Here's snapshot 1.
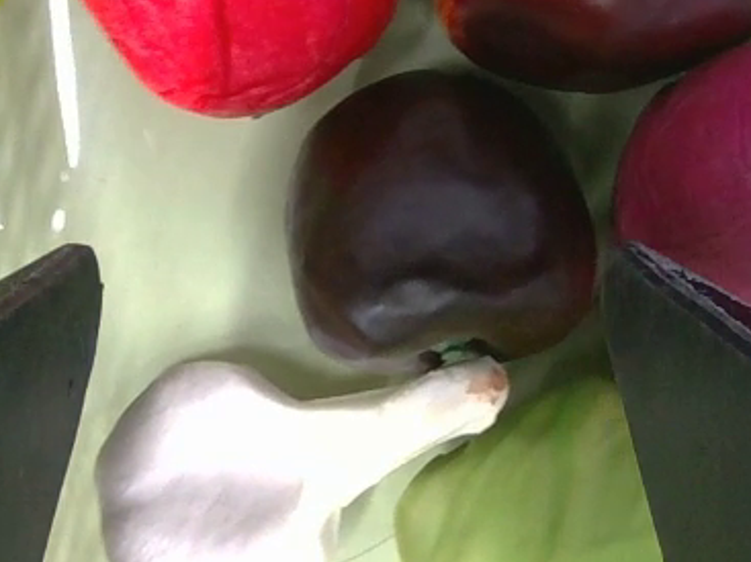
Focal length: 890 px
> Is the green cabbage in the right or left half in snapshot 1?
right
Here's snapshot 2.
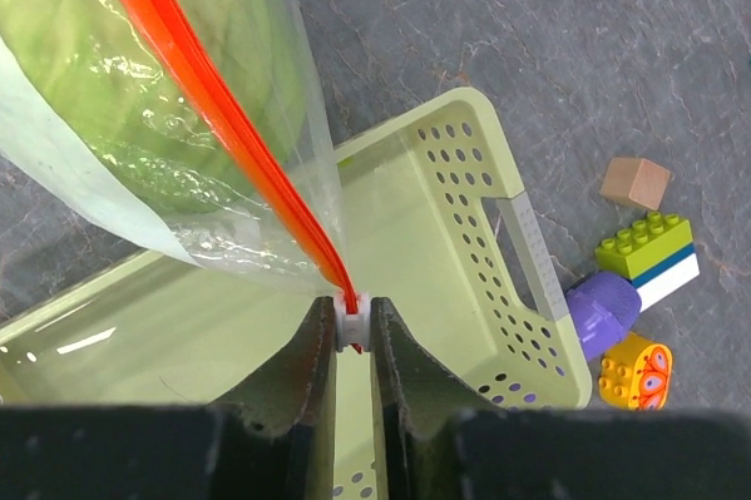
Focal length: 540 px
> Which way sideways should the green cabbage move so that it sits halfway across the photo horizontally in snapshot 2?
right
